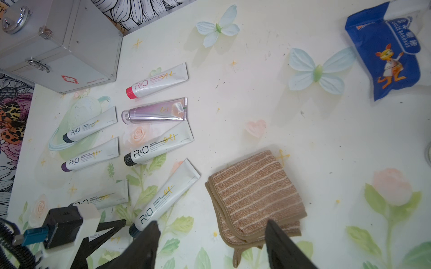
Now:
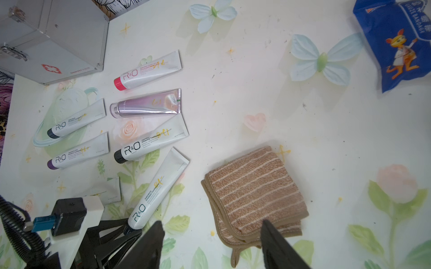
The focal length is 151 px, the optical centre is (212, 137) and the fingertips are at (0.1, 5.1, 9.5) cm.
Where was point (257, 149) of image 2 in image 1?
[258, 153]
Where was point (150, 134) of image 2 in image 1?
[158, 139]
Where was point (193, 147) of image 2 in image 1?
[197, 151]
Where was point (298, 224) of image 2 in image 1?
[297, 225]
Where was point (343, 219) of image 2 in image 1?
[340, 221]
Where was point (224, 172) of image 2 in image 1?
[226, 174]
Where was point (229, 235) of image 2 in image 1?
[231, 235]
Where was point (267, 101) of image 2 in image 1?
[268, 108]
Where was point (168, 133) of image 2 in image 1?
[174, 138]
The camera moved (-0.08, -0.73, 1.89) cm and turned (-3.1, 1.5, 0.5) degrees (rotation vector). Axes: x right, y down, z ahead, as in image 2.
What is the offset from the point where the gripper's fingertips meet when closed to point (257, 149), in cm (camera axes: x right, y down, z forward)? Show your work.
Same point in image 1: (258, 153)
Lens distortion: small
With the camera's turn undone = (258, 153) rotated by (3.1, -1.5, -0.5) degrees = (254, 144)
Shift in y = 144 - 149 = -5 px, too small to triangulate
Estimated depth ≈ 24.9 cm
Right of the camera ≈ 7.5 cm
Down from the camera ≈ 1.8 cm
From the fingertips = (right, down, depth) - fingertips = (7.5, 1.8, 24.9) - (0.1, 5.1, 9.5) = (7.4, -3.3, 15.4) cm
Between the fingers? no
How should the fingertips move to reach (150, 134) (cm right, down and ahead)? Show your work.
Same point in image 1: (158, 139)
Lens distortion: small
With the camera's turn undone = (158, 139) rotated by (3.1, -1.5, -0.5) degrees = (153, 131)
Shift in x = 153 - 150 = 3 px, too small to triangulate
Estimated depth ≈ 32.0 cm
Right of the camera = (x - centre x) × depth / focal length = (150 - 212) × 32.0 / 151 = -13.1 cm
Down from the camera = (y - centre y) × depth / focal length = (134 - 137) × 32.0 / 151 = -0.6 cm
From the fingertips = (right, down, depth) - fingertips = (-13.1, -0.6, 32.0) - (0.1, 5.1, 9.5) = (-13.2, -5.7, 22.5) cm
Between the fingers? no
